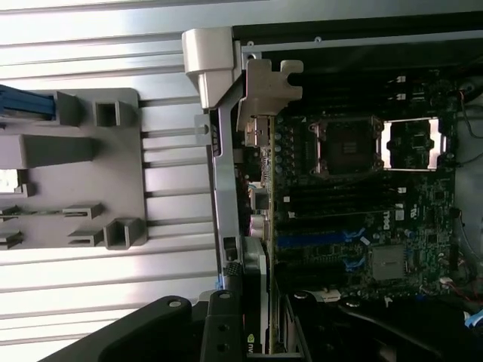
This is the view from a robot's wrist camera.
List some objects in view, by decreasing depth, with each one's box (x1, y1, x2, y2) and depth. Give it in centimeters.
1. gray plastic tray: [0, 89, 146, 249]; 39.5 cm
2. green computer motherboard: [268, 81, 457, 298]; 38.4 cm

